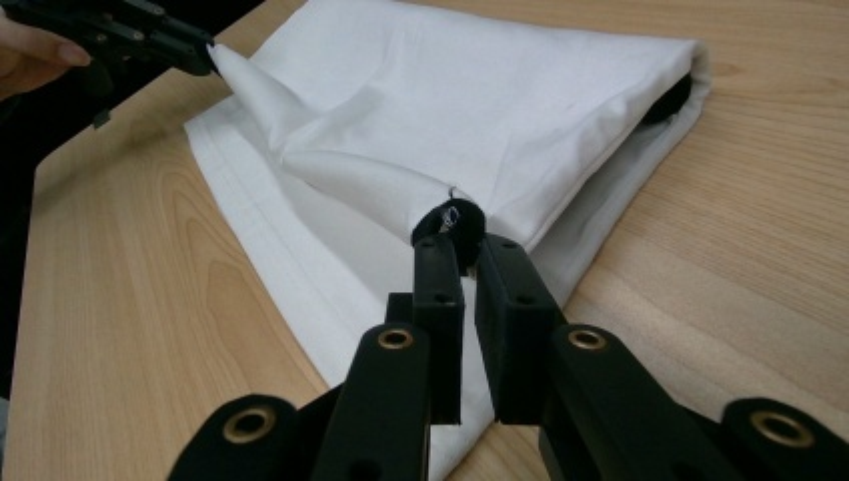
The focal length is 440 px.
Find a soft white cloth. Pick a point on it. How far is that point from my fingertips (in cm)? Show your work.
Where the fingertips would meet: at (457, 273), depth: about 11.2 cm
Soft white cloth: at (401, 103), depth: about 24.3 cm
Forward = object depth - fingertip depth = 24.3 - 11.2 = 13.1 cm
Right of the fingertips: about -2.1 cm
Down from the fingertips: about -8.6 cm
Total distance = sqrt(forward^2 + right^2 + down^2) = sqrt(13.1^2 + (-2.1)^2 + (-8.6)^2) = 15.8 cm
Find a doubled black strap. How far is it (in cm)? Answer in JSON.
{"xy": [455, 219], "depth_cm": 11.4}
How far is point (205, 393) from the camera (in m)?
0.18
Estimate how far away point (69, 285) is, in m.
0.29
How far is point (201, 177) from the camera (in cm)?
31.1
